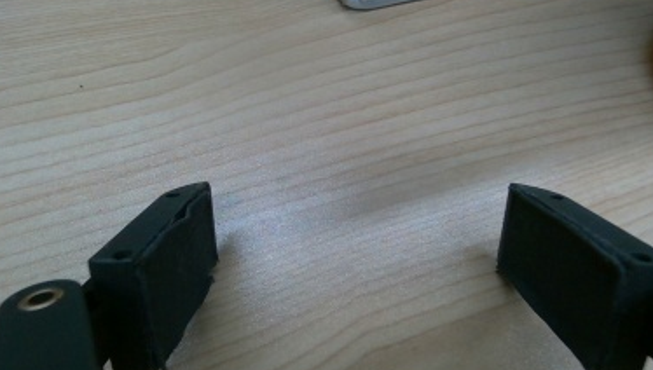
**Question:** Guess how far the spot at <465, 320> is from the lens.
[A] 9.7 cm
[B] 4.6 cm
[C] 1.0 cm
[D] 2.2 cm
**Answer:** A

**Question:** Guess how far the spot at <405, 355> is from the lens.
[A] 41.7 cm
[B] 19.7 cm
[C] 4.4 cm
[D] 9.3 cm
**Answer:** D

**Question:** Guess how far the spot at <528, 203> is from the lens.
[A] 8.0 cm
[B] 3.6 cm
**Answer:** A

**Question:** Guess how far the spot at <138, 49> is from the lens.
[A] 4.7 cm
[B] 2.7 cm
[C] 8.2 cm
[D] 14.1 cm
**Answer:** D

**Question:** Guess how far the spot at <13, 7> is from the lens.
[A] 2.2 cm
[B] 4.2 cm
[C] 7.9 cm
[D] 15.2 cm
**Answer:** D

